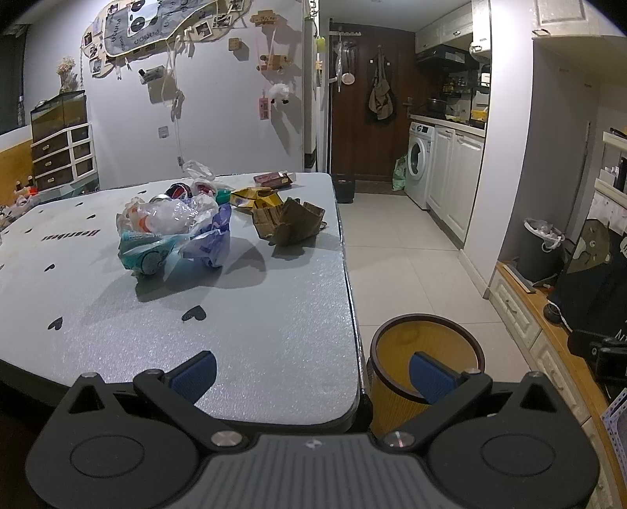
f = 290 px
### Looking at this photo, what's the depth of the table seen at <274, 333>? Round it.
around 11 in

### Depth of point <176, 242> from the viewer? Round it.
around 13 in

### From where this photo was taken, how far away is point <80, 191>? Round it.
around 43 in

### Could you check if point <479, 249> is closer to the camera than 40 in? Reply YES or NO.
NO

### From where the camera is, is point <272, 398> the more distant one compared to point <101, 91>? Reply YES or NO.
NO

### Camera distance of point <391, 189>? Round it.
around 123 in

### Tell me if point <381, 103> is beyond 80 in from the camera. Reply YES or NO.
YES

